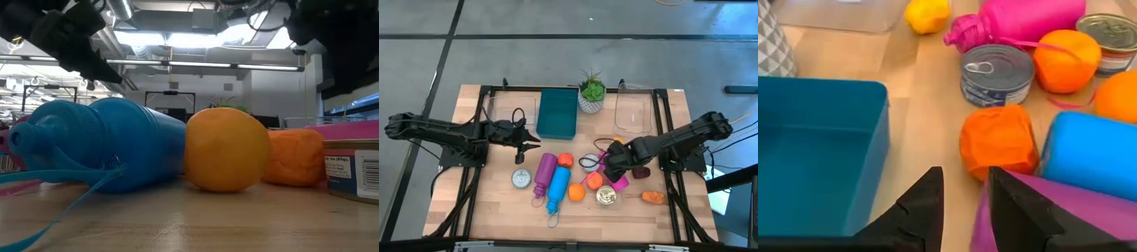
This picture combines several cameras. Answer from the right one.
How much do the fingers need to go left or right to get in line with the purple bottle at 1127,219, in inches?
right: 4.4 in
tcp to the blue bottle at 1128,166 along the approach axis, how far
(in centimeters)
about 8.9 cm
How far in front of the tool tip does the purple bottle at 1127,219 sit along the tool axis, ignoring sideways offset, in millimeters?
about 53 mm
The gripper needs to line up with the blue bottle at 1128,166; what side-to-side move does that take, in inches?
right: 5.1 in
